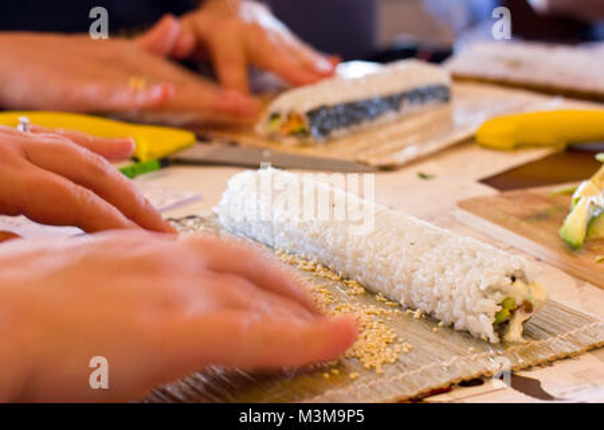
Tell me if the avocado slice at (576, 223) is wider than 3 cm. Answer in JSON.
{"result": false}
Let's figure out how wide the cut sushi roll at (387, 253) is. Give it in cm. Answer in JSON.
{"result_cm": 4.1}
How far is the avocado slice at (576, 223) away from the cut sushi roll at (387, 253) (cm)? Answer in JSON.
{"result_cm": 12.0}
